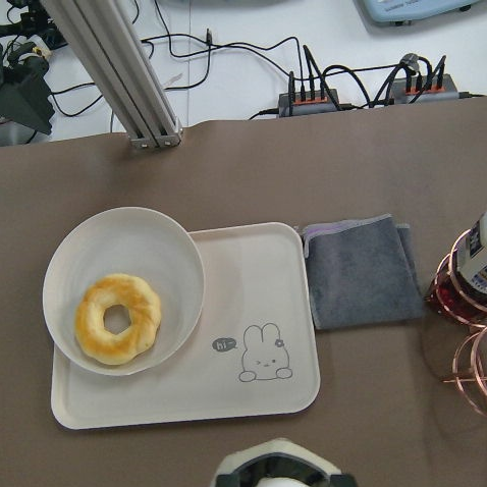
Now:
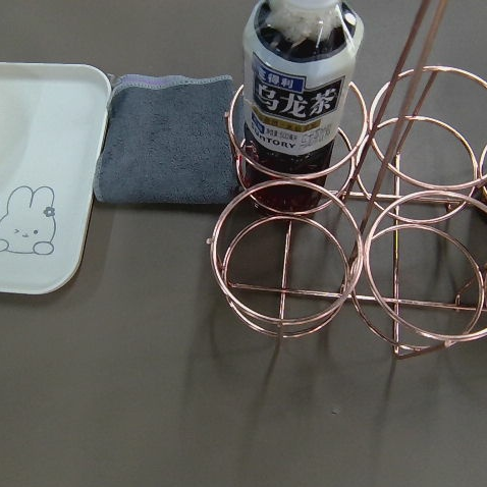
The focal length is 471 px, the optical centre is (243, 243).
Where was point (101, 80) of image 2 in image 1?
[289, 232]
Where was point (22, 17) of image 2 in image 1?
[206, 187]
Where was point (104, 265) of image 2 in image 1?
[335, 379]
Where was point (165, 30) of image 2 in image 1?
[323, 180]
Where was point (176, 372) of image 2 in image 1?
[418, 455]
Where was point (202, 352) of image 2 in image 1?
[432, 436]
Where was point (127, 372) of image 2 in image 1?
[380, 461]
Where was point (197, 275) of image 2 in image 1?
[410, 376]
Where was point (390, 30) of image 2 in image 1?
out of view
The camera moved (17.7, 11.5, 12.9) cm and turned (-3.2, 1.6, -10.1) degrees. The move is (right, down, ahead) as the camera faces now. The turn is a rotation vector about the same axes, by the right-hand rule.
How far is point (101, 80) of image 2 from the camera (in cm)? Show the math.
In image 1: (289, 232)
Lens distortion: small
With the camera's turn undone = (289, 232) rotated by (3.2, -1.6, 10.1) degrees = (279, 213)
Disparity in x = 279 - 101 = 178 px
Pixels from centre = 279 - 243 = 36 px
Depth = (focal length * move right - pixels from centre * move ahead) / disparity = (471 * 17.7 - 36 * 12.9) / 178 = (8336.7 - 464.4) / 178 = 7872.3 / 178 = 44.2 cm
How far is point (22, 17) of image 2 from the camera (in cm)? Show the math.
In image 1: (206, 187)
Lens distortion: small
With the camera's turn undone = (206, 187) rotated by (3.2, -1.6, 10.1) degrees = (205, 153)
Disparity in x = 205 - 22 = 183 px
Pixels from centre = 205 - 243 = -38 px
Depth = (focal length * move right - pixels from centre * move ahead) / disparity = (471 * 17.7 - (-38) * 12.9) / 183 = (8336.7 - (-490.2)) / 183 = 8826.9 / 183 = 48.2 cm
